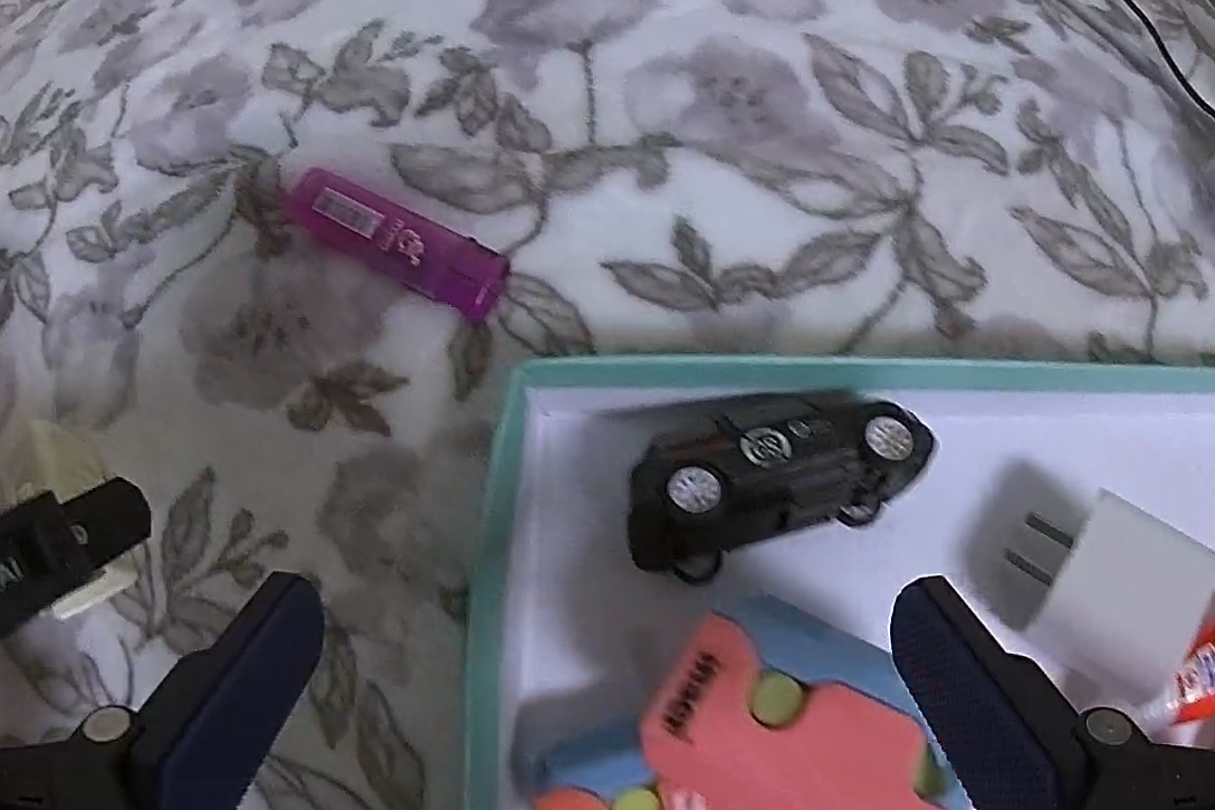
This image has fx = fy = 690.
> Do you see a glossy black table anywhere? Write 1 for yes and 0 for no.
0
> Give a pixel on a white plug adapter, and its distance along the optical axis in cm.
(1092, 574), 13 centimeters
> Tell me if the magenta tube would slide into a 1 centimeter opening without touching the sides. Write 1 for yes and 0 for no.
0
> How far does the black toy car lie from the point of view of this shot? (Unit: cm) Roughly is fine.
14
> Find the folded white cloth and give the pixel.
not found
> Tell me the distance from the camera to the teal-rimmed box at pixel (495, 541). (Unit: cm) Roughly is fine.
14
